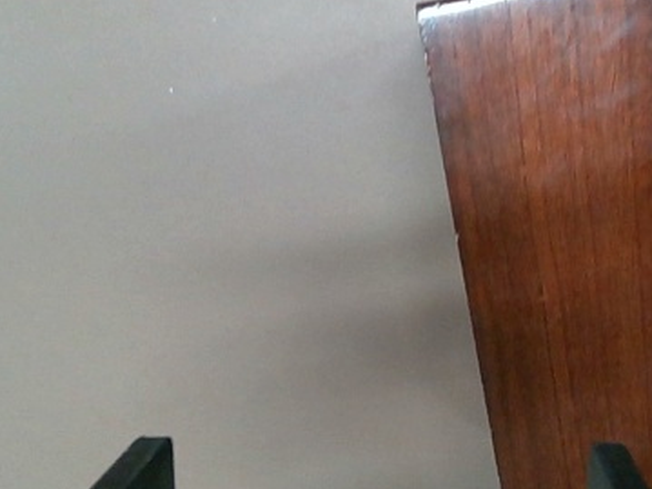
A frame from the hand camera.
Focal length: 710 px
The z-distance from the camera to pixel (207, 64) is 21.6 inches.
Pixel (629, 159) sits 12.5 inches from the camera.
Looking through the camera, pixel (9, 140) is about 23.2 inches away.
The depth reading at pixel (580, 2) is 12.0 inches.
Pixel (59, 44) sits 22.2 inches from the camera.
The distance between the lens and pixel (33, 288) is 24.3 inches.
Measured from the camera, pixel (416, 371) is 23.0 inches away.
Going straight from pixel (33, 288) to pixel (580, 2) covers 19.4 inches.
